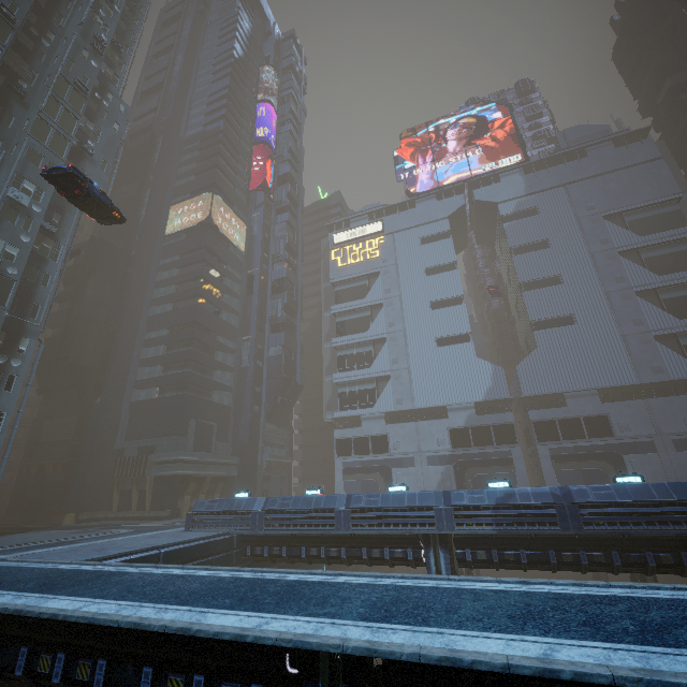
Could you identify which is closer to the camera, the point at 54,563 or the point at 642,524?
the point at 54,563

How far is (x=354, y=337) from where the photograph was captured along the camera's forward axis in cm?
5438

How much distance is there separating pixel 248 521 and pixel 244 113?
72.2 meters

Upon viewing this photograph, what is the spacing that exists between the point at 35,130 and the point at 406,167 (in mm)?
52274

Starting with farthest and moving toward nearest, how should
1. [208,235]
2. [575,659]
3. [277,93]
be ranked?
[277,93], [208,235], [575,659]

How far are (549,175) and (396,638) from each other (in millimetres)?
63159

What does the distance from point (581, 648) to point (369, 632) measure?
3.30 m

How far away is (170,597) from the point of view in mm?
8711

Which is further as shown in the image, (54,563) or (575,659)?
(54,563)

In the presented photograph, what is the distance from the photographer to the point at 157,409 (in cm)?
4119

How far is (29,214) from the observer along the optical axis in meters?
27.3

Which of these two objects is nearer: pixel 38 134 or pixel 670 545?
pixel 670 545

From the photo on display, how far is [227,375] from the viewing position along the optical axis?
158 feet

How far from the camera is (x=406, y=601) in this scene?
25.1ft

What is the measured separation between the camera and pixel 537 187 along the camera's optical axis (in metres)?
52.1

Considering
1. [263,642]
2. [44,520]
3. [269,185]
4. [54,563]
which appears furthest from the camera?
[269,185]

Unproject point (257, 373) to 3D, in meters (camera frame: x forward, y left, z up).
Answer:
(50.44, 12.69, -4.33)

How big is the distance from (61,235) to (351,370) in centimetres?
3739

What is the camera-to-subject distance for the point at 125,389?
43375mm

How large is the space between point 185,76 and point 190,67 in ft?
13.6

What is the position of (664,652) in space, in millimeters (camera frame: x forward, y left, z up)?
(5000, -4680, -4492)

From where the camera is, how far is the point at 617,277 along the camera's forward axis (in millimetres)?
43750

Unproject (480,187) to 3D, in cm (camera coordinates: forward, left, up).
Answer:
(5581, -2224, 2538)
